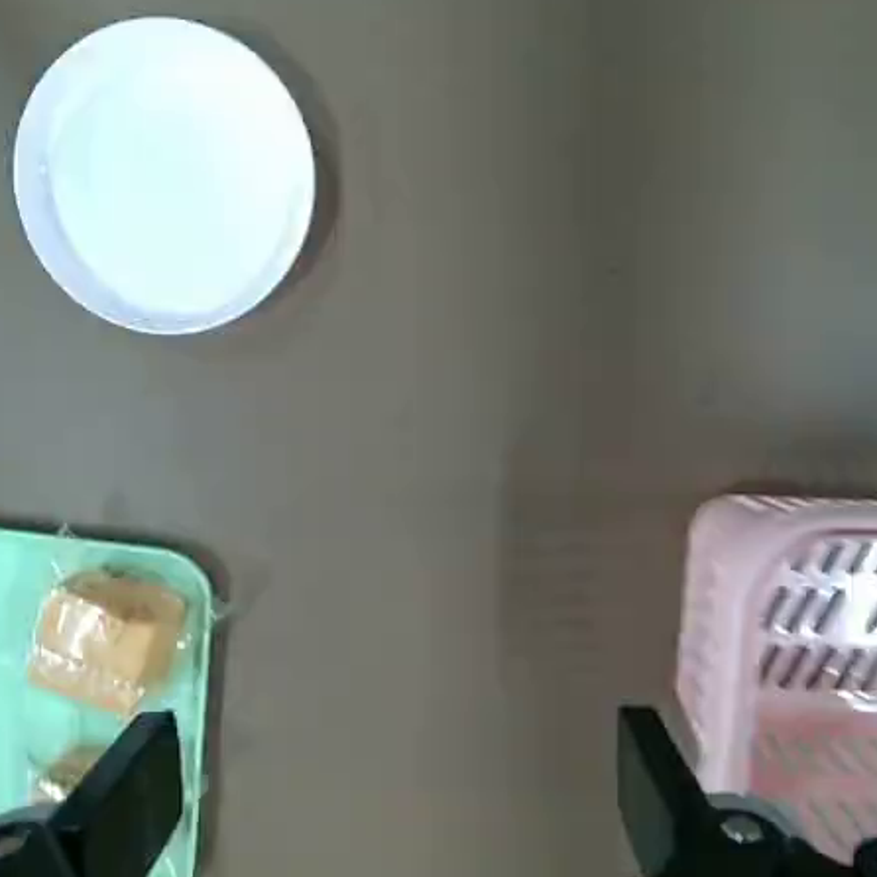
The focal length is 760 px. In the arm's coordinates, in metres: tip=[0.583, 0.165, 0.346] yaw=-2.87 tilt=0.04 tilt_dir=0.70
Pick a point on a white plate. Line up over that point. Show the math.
White plate: pixel (162, 168)
Where the gripper would land: (452, 462)
Error right in the picture: about -0.178 m
Error up in the picture: about 0.188 m
Picture right, in the arm's axes = (cos(yaw), sin(yaw)) = (cos(-2.87), sin(-2.87)) = (-0.963, -0.268)
Picture up, in the arm's axes = (-sin(yaw), cos(yaw)) = (0.268, -0.963)
Move = error right * picture right + error up * picture up = -0.178 * (-0.963, -0.268) + 0.188 * (0.268, -0.963) = (0.222, -0.133) m
Goal = tip + move = (0.583, 0.165) + (0.222, -0.133) = (0.805, 0.032) m
Length of the move = sqrt(0.222^2 + (-0.133)^2) = 0.259 m
Lined up before the move (within 0.02 m)? 0.259 >= 0.02, so no
